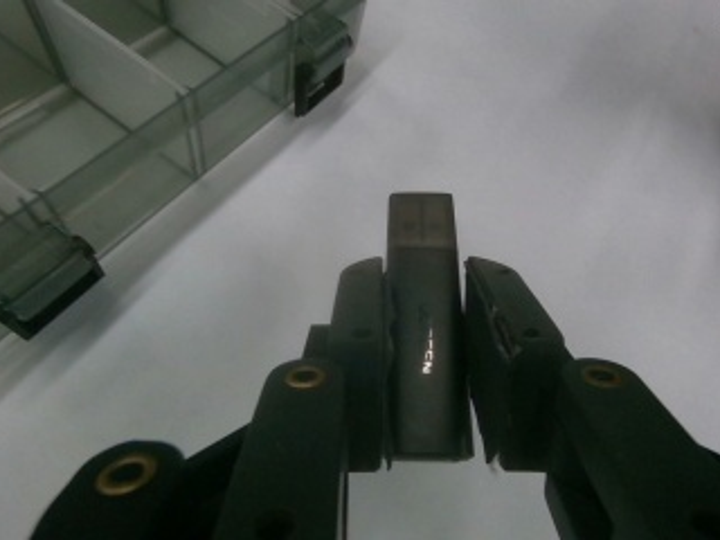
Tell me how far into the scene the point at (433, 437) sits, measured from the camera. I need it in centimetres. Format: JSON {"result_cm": 8.2}
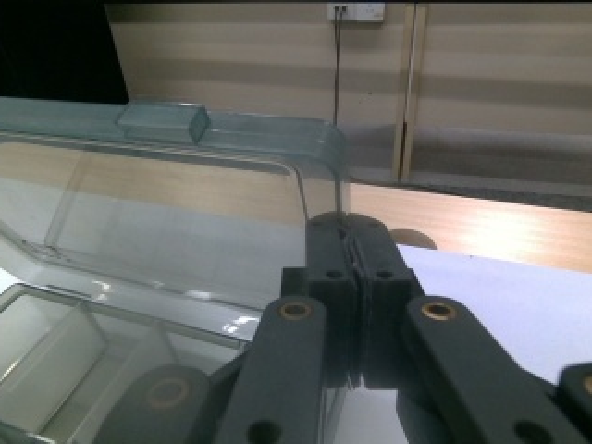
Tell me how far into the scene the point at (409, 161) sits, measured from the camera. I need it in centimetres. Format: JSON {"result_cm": 148.0}
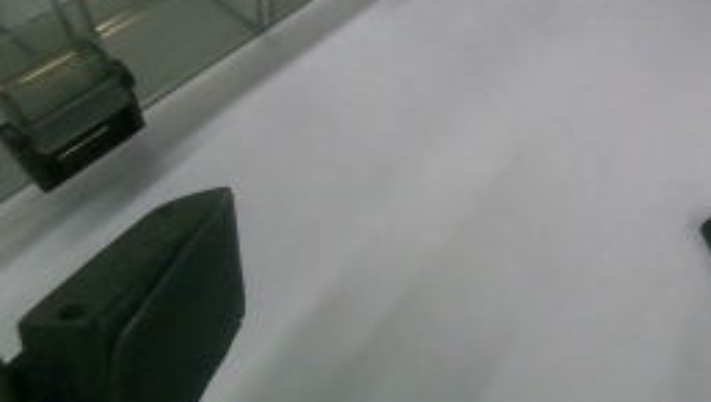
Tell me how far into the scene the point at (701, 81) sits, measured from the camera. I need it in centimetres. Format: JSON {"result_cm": 18.5}
